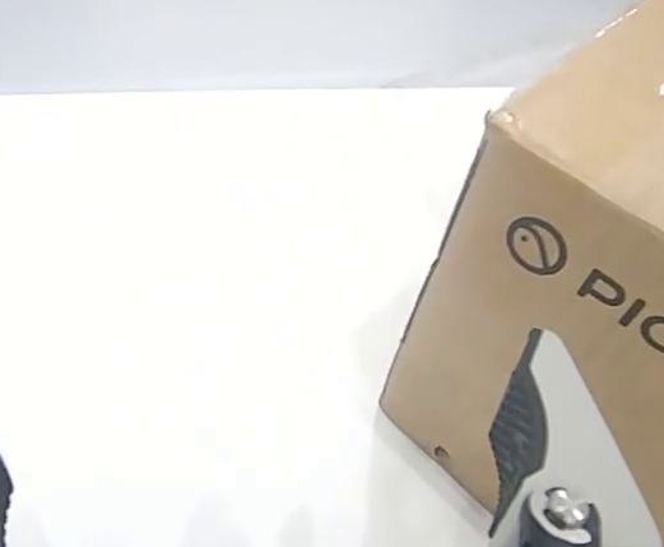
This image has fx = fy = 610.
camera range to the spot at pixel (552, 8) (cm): 199.8
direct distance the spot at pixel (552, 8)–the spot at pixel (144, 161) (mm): 1932
